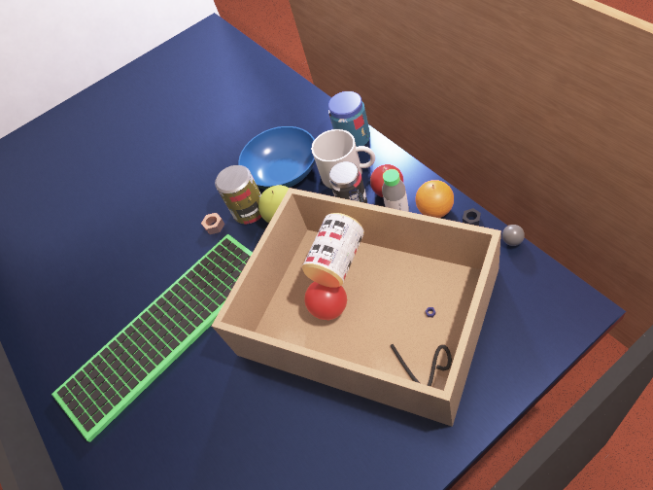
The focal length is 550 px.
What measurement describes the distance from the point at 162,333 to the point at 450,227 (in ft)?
1.852

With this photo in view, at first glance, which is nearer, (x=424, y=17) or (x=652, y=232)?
(x=652, y=232)

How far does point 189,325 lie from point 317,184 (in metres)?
0.398

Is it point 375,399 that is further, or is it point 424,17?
point 424,17

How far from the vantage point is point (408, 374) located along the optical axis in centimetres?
91.3

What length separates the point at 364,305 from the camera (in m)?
1.008

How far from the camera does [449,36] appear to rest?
49.57 inches

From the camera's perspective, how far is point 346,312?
1.009m

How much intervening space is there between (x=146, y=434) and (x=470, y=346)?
0.568 m

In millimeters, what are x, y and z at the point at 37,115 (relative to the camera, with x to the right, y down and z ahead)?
(-787, -355, 1570)

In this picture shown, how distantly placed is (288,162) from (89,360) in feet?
1.863

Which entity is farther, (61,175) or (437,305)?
(61,175)

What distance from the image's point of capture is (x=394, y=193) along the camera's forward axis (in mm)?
1029

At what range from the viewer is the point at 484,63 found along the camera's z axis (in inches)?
47.87

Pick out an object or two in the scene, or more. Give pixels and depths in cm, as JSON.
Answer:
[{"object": "ball", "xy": [513, 234], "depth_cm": 98.3}, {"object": "can", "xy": [239, 193], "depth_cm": 110.5}, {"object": "jar", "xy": [347, 182], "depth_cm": 105.5}]

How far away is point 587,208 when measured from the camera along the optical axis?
1230 mm

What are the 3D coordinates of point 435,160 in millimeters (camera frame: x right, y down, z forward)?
(338, -260, 1692)

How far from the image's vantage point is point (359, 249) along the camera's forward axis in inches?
42.60
